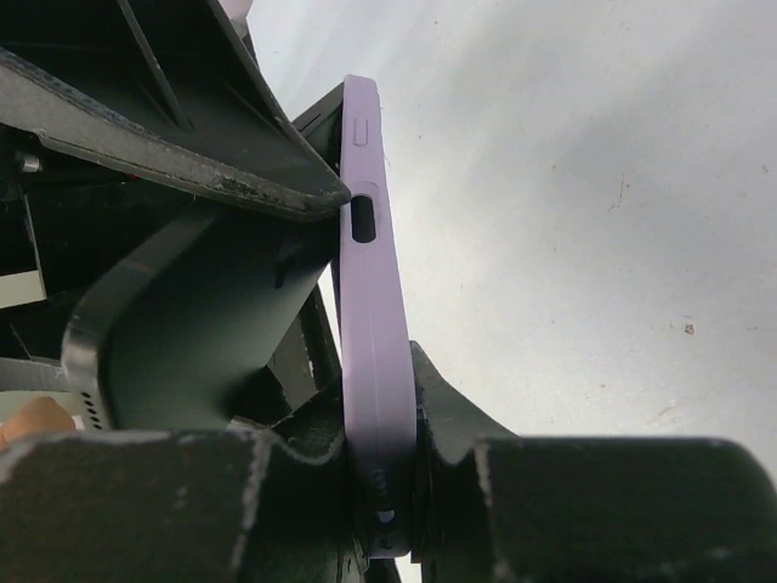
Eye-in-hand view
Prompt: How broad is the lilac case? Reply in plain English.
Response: Measured across, the lilac case comes to 1.2 centimeters.

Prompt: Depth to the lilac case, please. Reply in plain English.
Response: From where the picture was taken, the lilac case is about 7.8 centimeters away.

